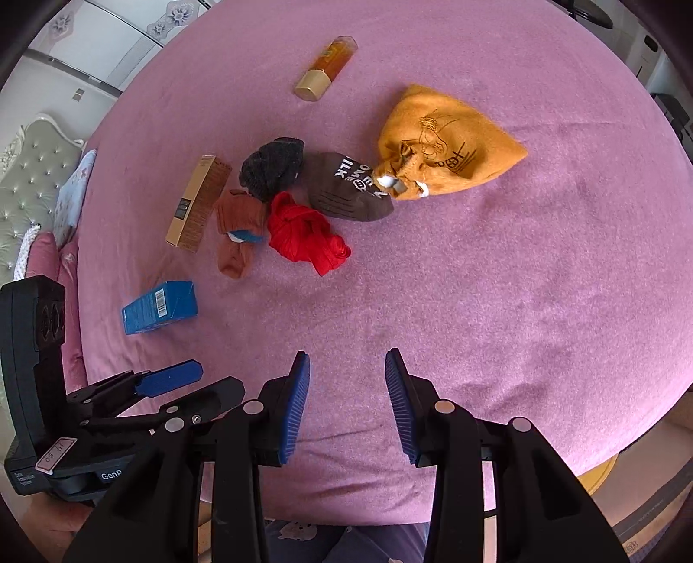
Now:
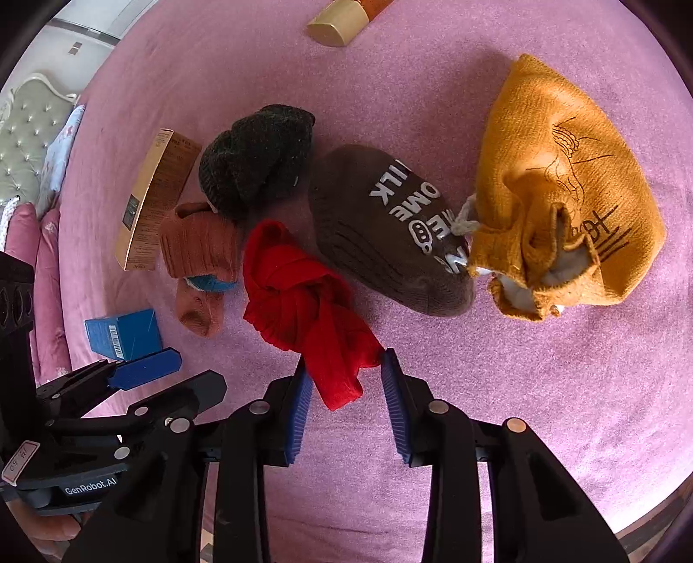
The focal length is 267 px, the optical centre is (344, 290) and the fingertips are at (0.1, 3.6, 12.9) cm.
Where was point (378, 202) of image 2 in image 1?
[339, 177]
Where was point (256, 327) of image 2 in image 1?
[276, 247]
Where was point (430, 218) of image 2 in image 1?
[364, 178]
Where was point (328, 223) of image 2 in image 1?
[315, 191]
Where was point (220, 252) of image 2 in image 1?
[253, 217]
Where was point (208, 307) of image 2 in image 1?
[243, 254]
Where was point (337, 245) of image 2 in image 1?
[320, 200]
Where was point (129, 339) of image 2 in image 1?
[173, 299]
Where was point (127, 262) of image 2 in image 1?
[179, 241]
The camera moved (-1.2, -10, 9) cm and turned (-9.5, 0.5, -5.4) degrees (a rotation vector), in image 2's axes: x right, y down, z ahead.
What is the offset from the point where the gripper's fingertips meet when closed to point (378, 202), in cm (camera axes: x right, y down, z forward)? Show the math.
Same point in image 1: (339, 177)
Lens distortion: too large to triangulate
Estimated depth ≈ 12.3 cm
Right of the camera ≈ 1.6 cm
Down from the camera ≈ -4.3 cm
From the fingertips = (right, down, depth) - fingertips = (1.6, -4.3, 12.3) - (0.1, 3.6, 12.9) = (1.5, -7.9, -0.6) cm
If I closed now, would that point be between the fingertips? no
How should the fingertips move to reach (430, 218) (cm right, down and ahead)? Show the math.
Same point in image 1: (364, 178)
Lens distortion: too large to triangulate
Estimated depth ≈ 11.1 cm
Right of the camera ≈ 3.8 cm
Down from the camera ≈ -3.2 cm
From the fingertips = (right, down, depth) - fingertips = (3.8, -3.2, 11.1) - (0.1, 3.6, 12.9) = (3.7, -6.8, -1.8) cm
If I closed now, would that point be between the fingertips? no
